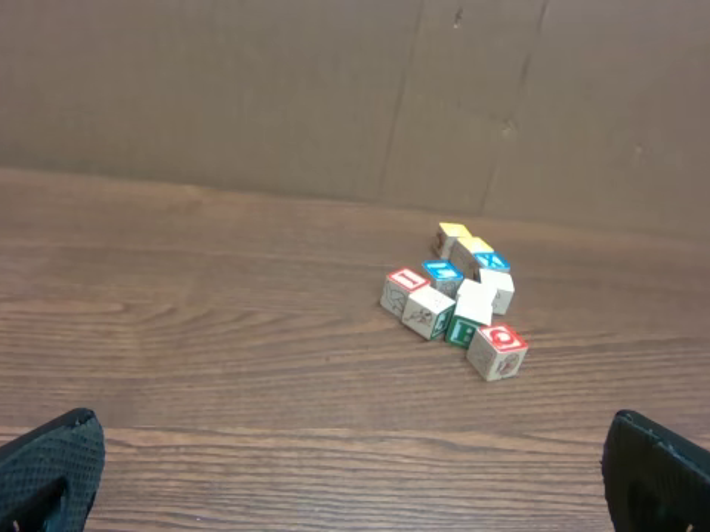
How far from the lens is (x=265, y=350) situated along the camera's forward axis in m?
0.353

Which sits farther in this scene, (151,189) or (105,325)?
(151,189)

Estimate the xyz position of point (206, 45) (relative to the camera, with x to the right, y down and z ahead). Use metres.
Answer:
(-0.164, -0.244, 0.524)

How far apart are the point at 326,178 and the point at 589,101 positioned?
0.346 meters

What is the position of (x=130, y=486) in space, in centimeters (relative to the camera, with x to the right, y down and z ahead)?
(-11.7, 11.5, 24.6)

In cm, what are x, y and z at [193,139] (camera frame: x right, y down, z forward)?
(-19.6, -15.2, 57.5)

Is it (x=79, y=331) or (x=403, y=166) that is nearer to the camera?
(x=79, y=331)

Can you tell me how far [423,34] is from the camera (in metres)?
0.544

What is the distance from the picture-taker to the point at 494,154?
627 mm

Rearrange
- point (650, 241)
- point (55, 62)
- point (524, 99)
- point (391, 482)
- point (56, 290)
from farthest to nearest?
point (650, 241)
point (524, 99)
point (55, 62)
point (56, 290)
point (391, 482)

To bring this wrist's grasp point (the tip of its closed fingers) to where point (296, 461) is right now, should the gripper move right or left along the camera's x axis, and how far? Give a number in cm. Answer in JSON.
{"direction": "left", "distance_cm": 3.1}

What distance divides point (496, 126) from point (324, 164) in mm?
222

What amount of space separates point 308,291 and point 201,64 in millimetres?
301

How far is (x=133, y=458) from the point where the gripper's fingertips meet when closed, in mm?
216

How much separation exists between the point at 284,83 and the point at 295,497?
451 millimetres

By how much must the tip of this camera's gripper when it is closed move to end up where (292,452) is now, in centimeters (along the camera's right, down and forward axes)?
(-3.5, 7.6, 18.6)

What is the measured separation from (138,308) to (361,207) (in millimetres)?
316

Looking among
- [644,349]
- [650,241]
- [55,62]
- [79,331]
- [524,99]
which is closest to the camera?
[79,331]

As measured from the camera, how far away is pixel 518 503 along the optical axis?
0.912 ft

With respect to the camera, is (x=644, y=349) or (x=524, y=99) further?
(x=524, y=99)

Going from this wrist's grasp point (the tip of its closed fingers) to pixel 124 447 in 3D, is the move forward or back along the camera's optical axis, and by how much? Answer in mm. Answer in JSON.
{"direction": "forward", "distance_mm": 170}

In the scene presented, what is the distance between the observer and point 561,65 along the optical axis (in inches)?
22.83

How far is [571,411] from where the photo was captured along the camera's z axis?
351 millimetres

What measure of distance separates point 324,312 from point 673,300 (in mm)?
397

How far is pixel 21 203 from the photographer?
47.9 centimetres

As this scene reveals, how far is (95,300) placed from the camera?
36.9cm

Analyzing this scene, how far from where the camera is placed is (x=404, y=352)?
378 mm
